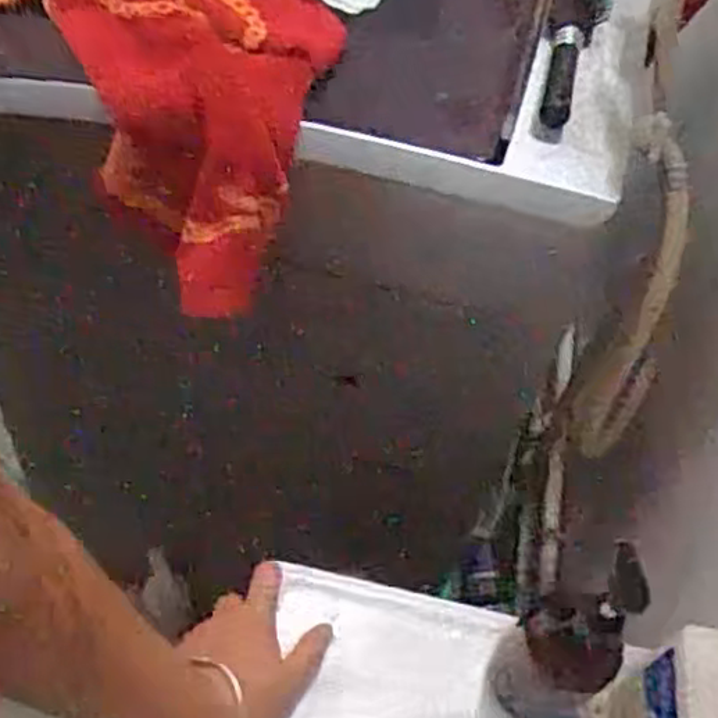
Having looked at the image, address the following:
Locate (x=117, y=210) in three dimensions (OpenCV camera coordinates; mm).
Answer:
(-183, -113, 687)

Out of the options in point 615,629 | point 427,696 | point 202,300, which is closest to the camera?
point 615,629

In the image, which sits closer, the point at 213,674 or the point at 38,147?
the point at 213,674

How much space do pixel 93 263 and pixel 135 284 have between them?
0.04 m

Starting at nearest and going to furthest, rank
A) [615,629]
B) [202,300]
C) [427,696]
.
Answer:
[615,629], [427,696], [202,300]

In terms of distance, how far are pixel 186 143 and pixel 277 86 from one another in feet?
0.27

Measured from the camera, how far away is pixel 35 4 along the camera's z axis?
2.416ft

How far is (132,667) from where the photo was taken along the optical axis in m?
0.58

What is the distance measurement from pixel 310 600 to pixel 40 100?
0.42 metres

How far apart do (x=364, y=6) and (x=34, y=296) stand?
35.4cm

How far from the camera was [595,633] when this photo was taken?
1.903 ft

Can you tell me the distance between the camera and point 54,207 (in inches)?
27.20

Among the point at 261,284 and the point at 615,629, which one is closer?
the point at 615,629

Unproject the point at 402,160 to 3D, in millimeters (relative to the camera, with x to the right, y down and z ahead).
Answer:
(30, -140, 646)

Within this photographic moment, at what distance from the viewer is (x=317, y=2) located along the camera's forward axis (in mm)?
715

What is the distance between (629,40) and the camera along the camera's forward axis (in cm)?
72.6

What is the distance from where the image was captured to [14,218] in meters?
0.70

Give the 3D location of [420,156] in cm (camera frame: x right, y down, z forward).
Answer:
(4.3, -14.4, 65.3)

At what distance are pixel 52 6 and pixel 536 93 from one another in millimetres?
391

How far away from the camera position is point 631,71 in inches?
28.84

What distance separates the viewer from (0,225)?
0.70 metres

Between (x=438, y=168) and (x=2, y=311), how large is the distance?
1.218ft

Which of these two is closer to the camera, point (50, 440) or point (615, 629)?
point (615, 629)
